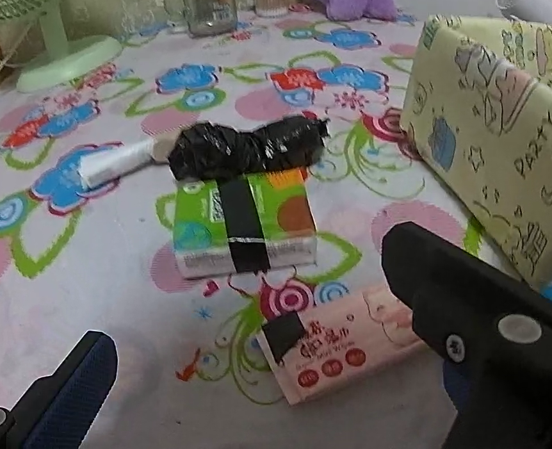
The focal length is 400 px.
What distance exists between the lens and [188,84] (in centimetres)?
38.8

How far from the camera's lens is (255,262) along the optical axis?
19.9 cm

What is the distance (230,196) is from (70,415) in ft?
0.491

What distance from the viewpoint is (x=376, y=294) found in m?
0.177

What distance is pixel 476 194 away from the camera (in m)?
0.206

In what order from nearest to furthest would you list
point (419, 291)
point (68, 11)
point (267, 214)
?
point (419, 291) → point (267, 214) → point (68, 11)

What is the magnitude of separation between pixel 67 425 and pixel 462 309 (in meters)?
0.090

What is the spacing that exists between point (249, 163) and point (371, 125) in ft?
0.397

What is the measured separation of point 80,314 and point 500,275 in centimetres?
19.7

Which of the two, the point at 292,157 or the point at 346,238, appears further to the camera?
the point at 292,157

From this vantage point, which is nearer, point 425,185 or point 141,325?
point 141,325

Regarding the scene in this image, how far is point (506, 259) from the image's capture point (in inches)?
7.74

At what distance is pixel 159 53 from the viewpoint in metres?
0.483

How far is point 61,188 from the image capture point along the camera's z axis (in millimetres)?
273

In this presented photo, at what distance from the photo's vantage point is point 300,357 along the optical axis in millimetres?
159

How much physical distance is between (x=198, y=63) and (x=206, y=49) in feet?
0.174

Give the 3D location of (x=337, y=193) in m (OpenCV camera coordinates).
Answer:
(0.038, -0.020, 0.246)

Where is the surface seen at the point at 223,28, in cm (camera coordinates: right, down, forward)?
(-7.6, -27.9, 51.0)

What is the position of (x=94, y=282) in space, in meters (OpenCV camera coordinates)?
(-0.103, 0.033, 0.206)

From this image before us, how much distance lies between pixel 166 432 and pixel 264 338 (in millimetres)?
61

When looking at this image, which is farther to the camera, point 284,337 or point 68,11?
point 68,11

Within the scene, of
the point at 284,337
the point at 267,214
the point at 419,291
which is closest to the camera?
the point at 419,291

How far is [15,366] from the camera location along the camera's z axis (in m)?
0.165
